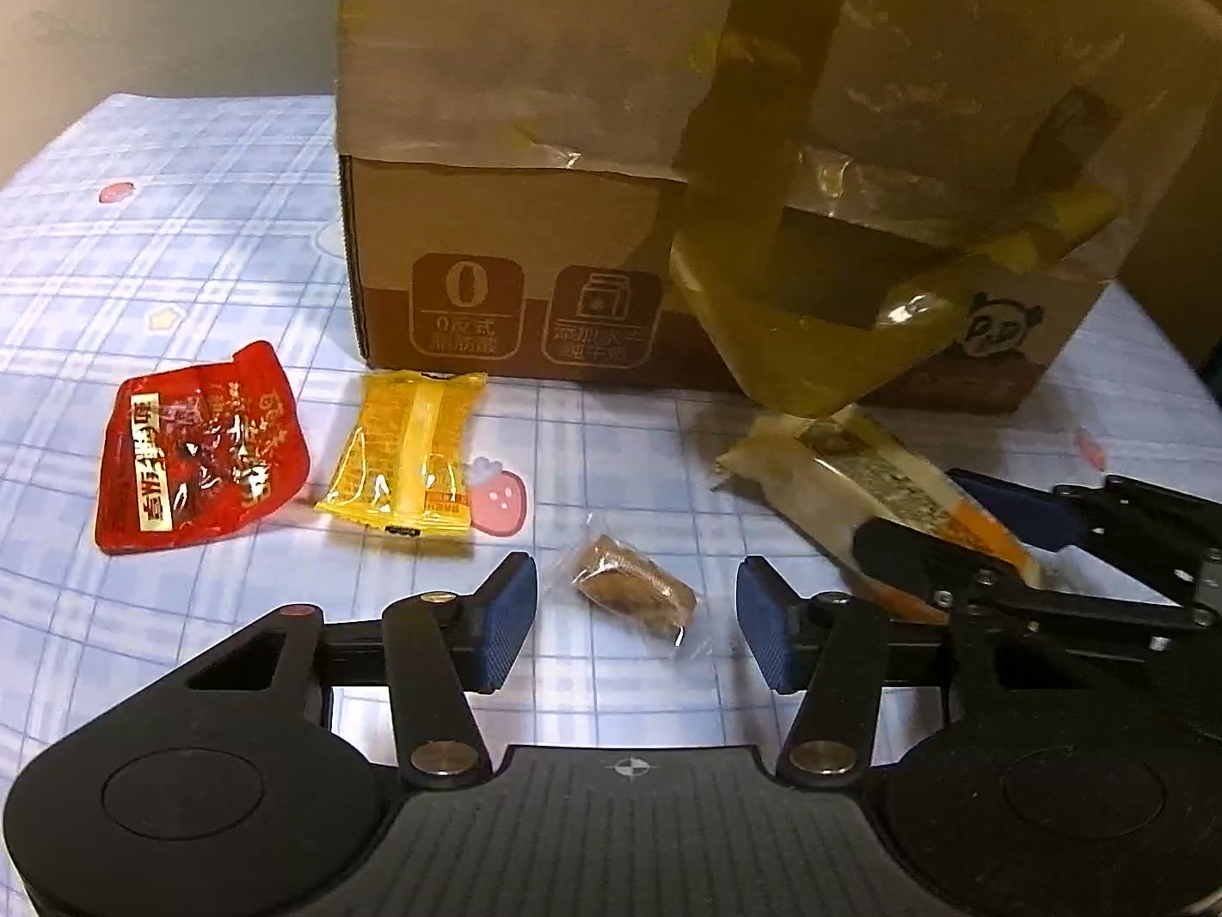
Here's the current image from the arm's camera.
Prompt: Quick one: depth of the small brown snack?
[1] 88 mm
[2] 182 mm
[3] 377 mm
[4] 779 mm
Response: [2]

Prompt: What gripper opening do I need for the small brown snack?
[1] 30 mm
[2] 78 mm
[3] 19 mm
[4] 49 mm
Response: [3]

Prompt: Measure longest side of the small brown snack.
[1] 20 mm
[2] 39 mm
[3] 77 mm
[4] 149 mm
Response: [2]

